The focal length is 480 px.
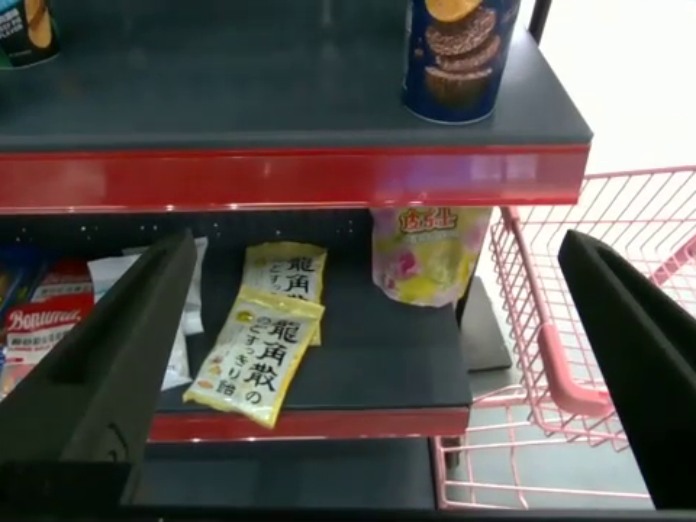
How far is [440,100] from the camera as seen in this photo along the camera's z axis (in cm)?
31.1

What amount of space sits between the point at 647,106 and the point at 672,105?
0.111 metres

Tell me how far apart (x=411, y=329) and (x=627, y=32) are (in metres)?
2.600

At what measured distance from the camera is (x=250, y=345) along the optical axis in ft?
2.149

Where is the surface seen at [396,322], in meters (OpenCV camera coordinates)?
(0.072, 0.093, 0.709)

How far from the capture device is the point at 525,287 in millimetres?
537

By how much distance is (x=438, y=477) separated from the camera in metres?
0.926

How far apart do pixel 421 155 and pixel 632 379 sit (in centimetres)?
23.5

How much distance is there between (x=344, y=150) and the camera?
0.309m

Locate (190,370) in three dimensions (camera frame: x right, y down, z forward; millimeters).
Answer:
(-215, 150, 646)

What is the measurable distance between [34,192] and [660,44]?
2950 millimetres

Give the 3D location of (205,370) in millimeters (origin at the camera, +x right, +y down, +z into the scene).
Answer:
(-190, 147, 631)

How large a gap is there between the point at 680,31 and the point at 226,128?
3.083 m

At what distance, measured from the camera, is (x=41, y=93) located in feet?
1.140

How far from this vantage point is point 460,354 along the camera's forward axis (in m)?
0.675

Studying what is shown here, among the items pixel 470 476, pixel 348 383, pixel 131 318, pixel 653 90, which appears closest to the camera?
pixel 131 318

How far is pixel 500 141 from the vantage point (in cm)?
31.2

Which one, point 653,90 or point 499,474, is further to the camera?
point 653,90

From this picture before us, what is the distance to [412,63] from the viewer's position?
306mm

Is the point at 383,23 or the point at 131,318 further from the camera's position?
the point at 383,23

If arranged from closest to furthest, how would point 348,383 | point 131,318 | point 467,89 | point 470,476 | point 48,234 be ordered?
1. point 131,318
2. point 467,89
3. point 348,383
4. point 48,234
5. point 470,476

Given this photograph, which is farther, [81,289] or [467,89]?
[81,289]

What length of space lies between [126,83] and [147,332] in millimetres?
332
